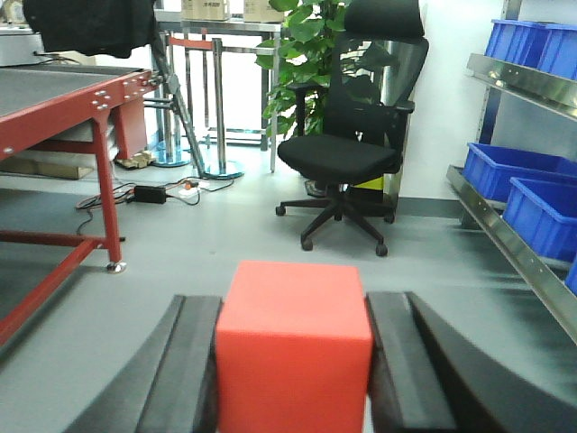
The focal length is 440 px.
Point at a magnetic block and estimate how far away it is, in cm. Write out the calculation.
Position in the image: (295, 337)
Edge pixels: (215, 347), (371, 347)
Span in the image = 371 - 215 = 156 px
True span ≈ 3.1 cm
Depth = focal length × true span / span in the image = 440 × 3.1 / 156 = 8.7 cm
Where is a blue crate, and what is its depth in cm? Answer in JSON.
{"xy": [516, 41], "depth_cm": 168.4}
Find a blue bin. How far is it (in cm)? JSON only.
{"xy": [539, 212], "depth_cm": 145.5}
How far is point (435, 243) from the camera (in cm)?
220.1
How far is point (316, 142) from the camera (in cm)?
220.2
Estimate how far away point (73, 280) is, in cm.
183.3
